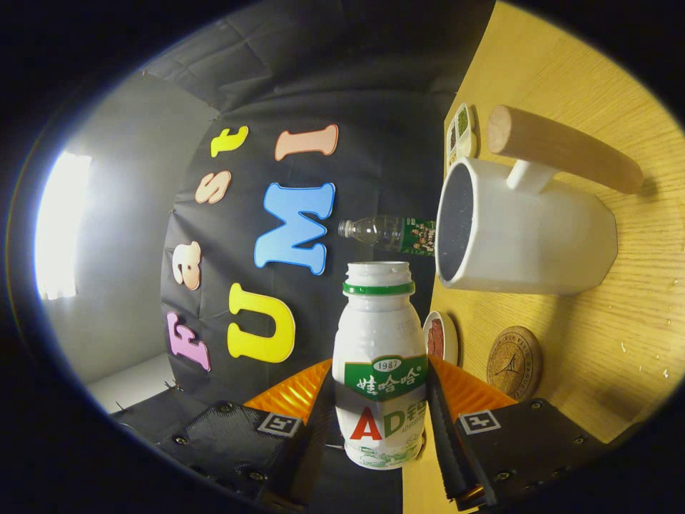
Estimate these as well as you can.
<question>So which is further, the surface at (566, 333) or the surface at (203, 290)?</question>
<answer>the surface at (203, 290)</answer>
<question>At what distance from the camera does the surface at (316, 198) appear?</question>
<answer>34.4 inches</answer>
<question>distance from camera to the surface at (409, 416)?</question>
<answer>3.8 inches</answer>
